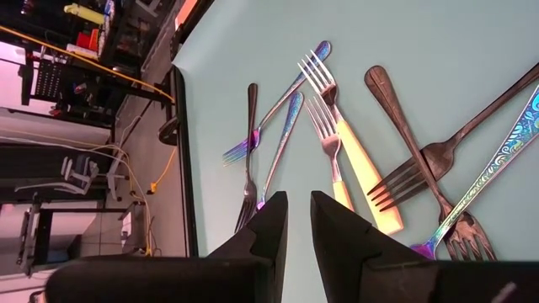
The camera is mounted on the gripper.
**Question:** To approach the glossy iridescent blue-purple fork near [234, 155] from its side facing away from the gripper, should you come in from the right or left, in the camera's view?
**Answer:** Left.

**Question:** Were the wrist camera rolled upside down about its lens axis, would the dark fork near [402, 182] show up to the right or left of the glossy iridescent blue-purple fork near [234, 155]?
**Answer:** Left.

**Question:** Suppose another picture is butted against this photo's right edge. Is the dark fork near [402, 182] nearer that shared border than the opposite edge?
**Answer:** Yes.

